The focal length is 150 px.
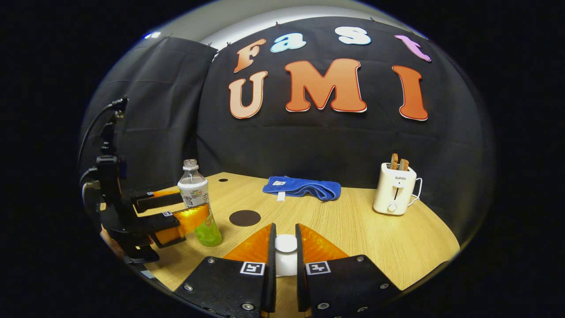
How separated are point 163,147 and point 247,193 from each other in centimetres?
69.0

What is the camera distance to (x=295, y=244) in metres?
0.106

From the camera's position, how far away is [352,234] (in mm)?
276

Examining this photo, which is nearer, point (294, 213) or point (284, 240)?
point (284, 240)

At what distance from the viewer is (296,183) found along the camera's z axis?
2.068 ft

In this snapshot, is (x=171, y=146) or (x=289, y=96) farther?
(x=171, y=146)

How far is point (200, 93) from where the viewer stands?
0.906 m

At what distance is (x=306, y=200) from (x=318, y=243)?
42.4 centimetres

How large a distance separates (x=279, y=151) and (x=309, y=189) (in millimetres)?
271

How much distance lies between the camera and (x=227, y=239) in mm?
264

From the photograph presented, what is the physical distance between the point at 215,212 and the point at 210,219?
0.189 m

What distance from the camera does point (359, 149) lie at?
0.526 m

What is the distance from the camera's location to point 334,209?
1.413 feet

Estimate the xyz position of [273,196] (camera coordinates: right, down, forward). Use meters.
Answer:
(-0.044, 0.153, 0.551)

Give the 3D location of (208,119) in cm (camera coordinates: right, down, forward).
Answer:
(-56.2, -36.3, 89.3)

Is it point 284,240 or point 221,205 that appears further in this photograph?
point 221,205

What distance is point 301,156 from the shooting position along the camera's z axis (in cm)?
65.6

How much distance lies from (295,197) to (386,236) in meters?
0.379

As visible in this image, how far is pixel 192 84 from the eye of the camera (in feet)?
2.672

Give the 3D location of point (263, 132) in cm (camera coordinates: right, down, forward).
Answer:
(-10.5, -17.8, 71.1)

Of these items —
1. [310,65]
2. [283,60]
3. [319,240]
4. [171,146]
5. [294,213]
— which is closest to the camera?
[319,240]

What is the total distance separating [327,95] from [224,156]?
72.7 centimetres

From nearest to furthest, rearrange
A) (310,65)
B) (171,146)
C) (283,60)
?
1. (310,65)
2. (283,60)
3. (171,146)
